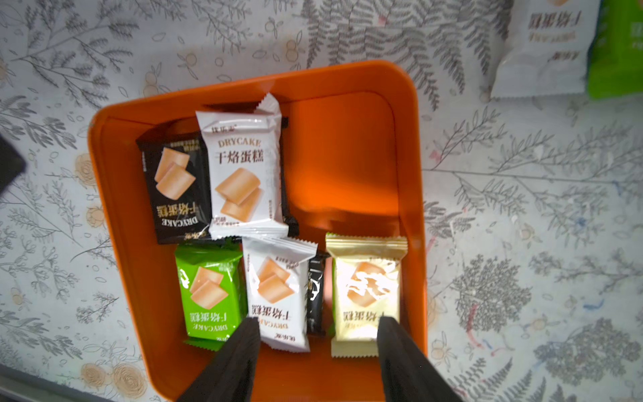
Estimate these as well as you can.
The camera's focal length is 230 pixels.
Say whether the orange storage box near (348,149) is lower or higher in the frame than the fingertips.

The orange storage box near (348,149) is higher in the frame.

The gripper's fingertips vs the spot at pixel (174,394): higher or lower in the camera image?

The gripper's fingertips are higher in the camera image.

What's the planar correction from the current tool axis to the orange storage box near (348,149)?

It's 21mm right and 44mm up.

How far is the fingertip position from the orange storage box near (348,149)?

115mm from the fingertips.

